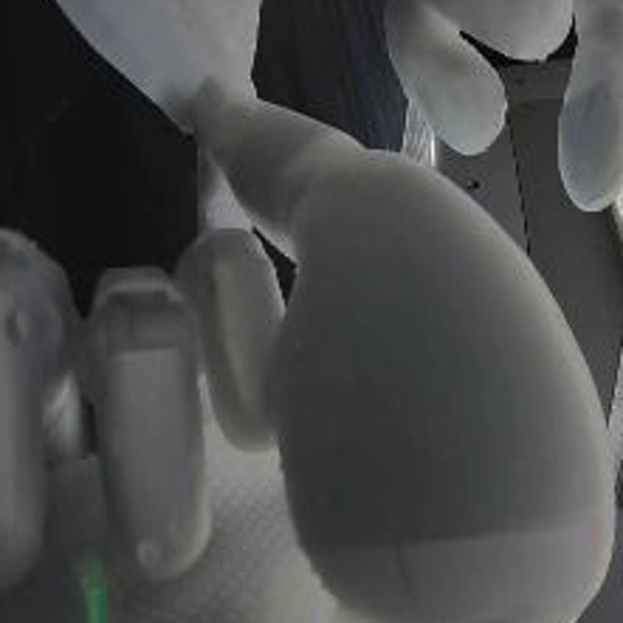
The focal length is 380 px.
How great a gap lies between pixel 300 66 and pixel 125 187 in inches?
27.78

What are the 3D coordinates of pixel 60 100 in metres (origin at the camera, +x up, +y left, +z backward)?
(0.218, 0.342, -0.408)

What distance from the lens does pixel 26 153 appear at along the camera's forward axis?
377mm

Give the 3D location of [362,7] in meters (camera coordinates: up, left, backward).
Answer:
(1.146, -0.253, -1.540)

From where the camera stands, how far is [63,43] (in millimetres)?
393

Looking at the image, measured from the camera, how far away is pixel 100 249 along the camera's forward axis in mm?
499

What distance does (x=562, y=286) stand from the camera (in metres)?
1.386

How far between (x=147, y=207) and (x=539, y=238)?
1615 mm

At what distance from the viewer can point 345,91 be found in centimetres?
136.1

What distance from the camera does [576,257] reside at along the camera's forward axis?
141.5cm

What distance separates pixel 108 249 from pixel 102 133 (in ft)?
0.459

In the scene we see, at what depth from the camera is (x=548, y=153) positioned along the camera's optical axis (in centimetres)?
172.6

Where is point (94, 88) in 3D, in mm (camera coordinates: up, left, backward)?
(251, 319, -454)

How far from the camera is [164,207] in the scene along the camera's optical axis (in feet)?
2.011

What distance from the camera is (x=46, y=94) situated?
15.22 inches
